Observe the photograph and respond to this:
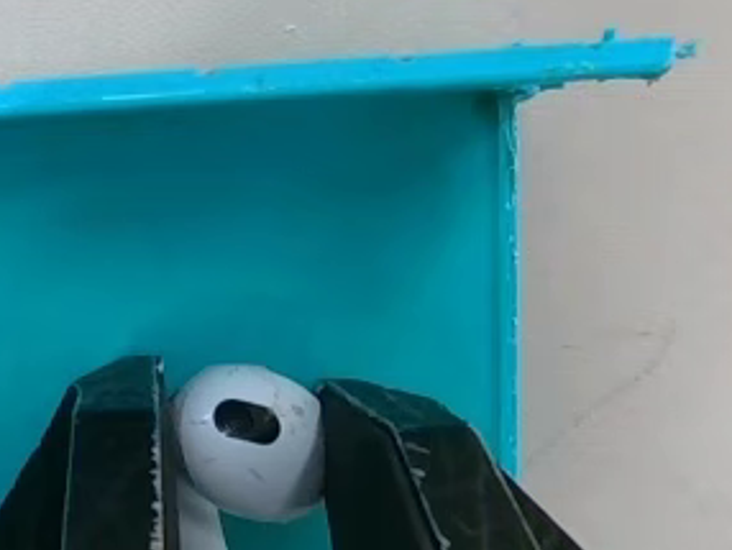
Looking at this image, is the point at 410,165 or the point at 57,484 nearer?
the point at 57,484

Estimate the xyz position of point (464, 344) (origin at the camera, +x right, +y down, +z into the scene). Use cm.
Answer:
(1.0, 0.8, 11.3)

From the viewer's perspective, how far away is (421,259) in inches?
4.32

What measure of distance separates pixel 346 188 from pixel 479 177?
0.01 meters

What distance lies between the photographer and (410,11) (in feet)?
0.35

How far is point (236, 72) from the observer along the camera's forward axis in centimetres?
7.3

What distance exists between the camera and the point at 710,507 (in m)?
0.13

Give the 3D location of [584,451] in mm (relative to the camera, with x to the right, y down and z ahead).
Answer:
(24, 20, 120)

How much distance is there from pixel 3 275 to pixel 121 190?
0.048 ft

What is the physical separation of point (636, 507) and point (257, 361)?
49 millimetres

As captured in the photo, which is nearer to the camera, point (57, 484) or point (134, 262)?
point (57, 484)

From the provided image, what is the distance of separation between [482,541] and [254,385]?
28 mm

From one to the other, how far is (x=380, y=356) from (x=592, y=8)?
0.140 feet

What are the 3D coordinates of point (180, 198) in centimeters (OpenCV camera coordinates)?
(-1.9, -0.8, 10.2)

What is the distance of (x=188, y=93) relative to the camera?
0.232ft

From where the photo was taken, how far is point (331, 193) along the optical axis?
0.11 meters

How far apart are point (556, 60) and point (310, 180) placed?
3.3 centimetres

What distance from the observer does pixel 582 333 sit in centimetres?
11.8

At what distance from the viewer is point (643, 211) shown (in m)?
0.12

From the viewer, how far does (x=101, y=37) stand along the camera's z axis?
0.10 m
